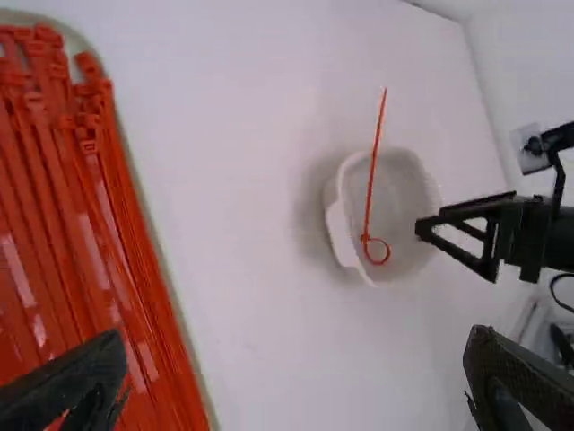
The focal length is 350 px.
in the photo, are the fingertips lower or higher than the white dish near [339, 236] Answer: lower
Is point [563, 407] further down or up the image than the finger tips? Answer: down
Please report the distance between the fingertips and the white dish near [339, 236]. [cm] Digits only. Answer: 22.6
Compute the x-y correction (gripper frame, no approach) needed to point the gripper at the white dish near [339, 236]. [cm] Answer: 4.0 to the right / 8.1 down
